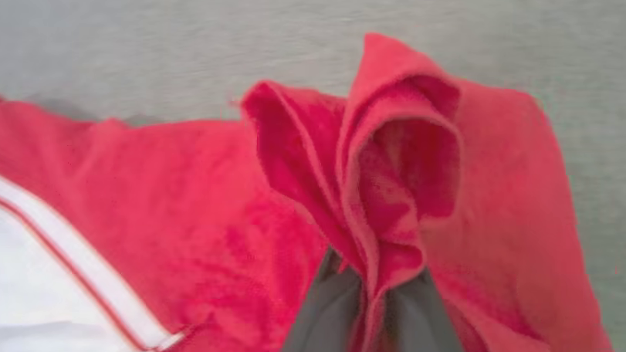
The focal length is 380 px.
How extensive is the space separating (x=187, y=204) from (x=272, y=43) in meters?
0.102

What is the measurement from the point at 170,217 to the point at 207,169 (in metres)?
0.026

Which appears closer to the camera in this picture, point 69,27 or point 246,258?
point 246,258

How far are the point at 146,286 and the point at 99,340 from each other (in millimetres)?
35

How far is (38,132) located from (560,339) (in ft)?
0.852

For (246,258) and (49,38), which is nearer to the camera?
(246,258)

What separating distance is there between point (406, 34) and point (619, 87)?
0.106 metres

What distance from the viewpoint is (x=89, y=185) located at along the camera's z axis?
0.191 metres

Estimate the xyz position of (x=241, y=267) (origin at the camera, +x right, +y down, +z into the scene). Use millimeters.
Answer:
(-30, 39, 168)

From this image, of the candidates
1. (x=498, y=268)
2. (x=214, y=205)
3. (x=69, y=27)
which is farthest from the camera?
(x=69, y=27)

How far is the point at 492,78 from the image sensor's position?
17.4cm

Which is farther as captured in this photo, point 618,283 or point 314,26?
point 314,26

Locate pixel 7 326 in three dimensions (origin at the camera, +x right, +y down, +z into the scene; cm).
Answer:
(-15.0, 7.4, 20.7)

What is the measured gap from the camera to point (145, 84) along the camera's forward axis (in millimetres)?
241

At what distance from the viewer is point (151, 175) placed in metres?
0.185

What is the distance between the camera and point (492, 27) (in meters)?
0.181

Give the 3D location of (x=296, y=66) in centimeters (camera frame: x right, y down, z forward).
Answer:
(-0.9, -6.0, 21.0)

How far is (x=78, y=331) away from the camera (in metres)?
0.190

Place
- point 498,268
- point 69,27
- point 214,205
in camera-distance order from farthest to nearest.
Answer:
point 69,27 > point 214,205 > point 498,268

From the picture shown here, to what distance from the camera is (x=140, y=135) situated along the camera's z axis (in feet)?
0.629

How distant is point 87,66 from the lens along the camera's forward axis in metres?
0.264

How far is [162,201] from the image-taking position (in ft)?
0.594

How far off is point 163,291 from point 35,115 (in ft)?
0.412
